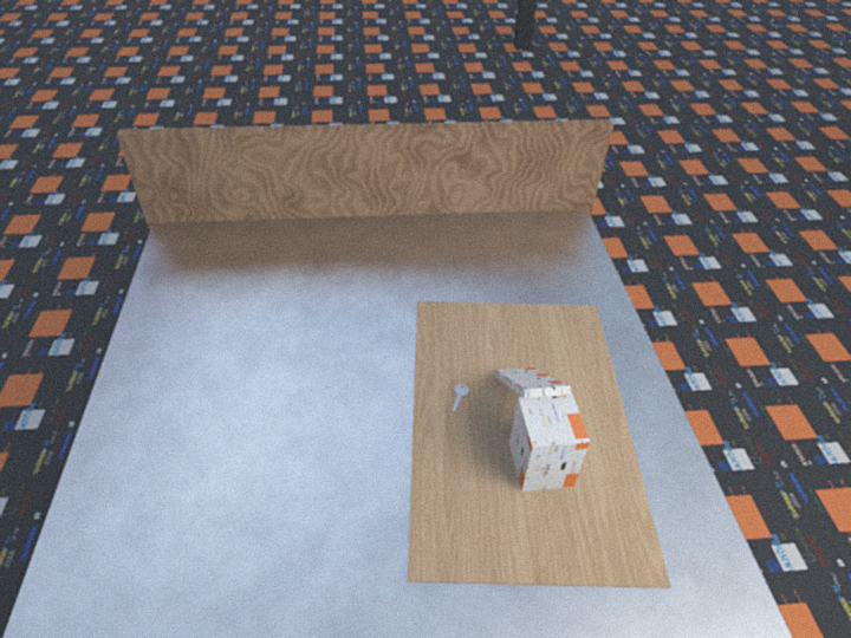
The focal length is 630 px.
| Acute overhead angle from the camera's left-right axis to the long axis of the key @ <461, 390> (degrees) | 61 degrees |
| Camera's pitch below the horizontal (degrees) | 44 degrees |
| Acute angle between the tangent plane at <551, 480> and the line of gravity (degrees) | 0 degrees |
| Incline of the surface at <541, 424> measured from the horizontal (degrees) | 0 degrees |
